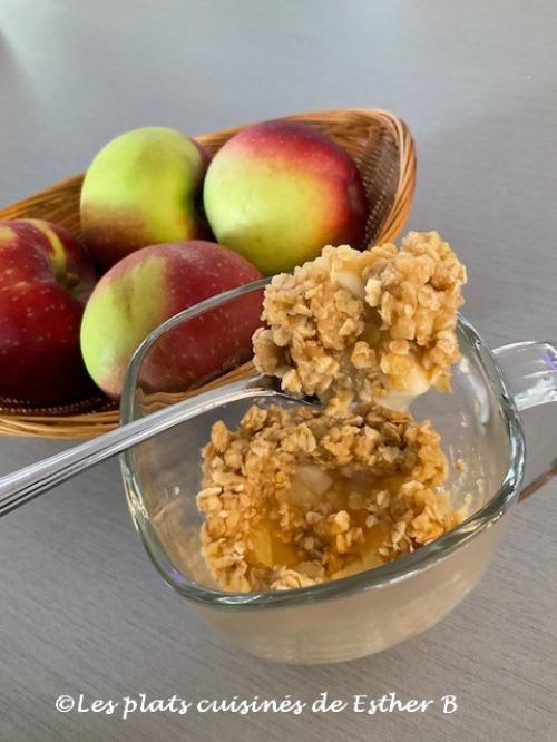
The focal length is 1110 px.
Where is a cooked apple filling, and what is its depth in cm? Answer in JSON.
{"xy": [318, 495], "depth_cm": 34.8}
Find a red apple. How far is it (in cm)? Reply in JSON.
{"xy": [162, 300], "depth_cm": 40.0}
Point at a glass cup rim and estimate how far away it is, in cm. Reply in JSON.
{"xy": [344, 583], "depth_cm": 28.2}
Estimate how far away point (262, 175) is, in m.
0.44
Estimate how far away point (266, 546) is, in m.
0.34
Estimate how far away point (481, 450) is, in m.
0.34
